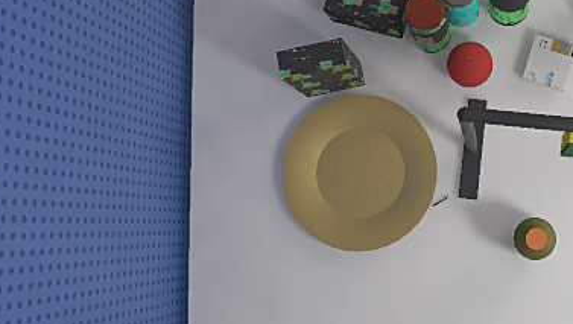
- How much farther than the bottle at column 534, row 238 is the surface at column 345, row 180 from the camera?
- 0.2 m
- Looking at this photo, what's the depth of the surface at column 357, row 2?
- 1.2 m
- depth from camera for the surface at column 357, row 168
- 1.2 m
- Find the distance between the bottle at column 534, row 238 and the surface at column 357, row 2.
- 0.5 m
- Estimate how far the surface at column 345, row 180 lies from the surface at column 383, row 224 in the physical scene.
- 0.1 m
- Need to know the nearer one: the surface at column 383, row 224 or the surface at column 23, row 228.
- the surface at column 23, row 228
- what depth is the surface at column 376, row 301 at
- 1.2 m
